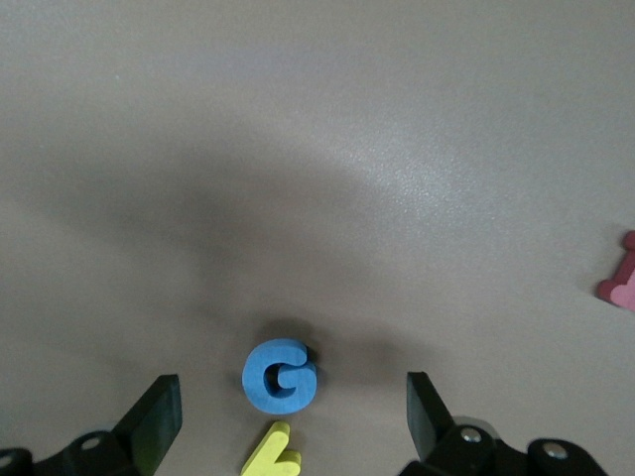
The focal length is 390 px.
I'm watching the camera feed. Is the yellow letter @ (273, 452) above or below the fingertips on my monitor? Below.
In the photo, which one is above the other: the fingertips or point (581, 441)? The fingertips.
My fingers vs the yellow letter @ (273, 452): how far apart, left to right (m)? 0.009 metres to the left.
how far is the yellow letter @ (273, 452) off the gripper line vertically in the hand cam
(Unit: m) 0.033 metres down.
